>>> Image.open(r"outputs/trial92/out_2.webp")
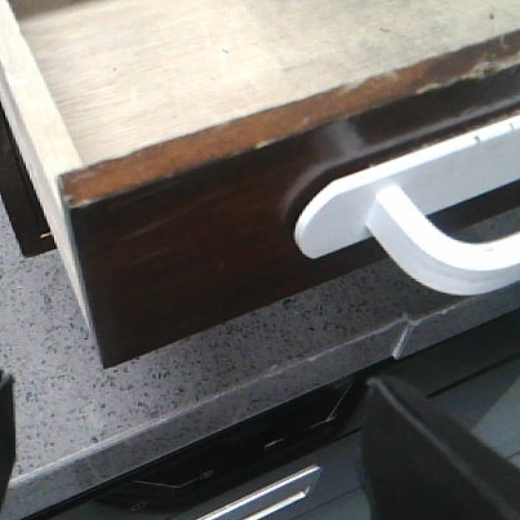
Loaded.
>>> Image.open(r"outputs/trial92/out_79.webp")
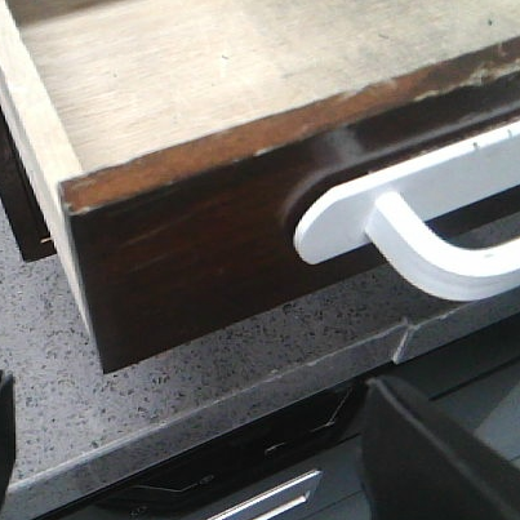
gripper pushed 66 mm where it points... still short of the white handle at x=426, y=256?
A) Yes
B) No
B
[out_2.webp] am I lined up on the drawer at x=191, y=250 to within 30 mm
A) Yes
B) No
A
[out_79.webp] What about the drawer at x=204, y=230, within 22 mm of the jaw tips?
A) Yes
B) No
B
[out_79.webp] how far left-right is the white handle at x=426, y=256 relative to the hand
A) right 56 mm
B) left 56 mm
A
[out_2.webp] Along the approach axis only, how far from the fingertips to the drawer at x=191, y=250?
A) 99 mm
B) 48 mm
B
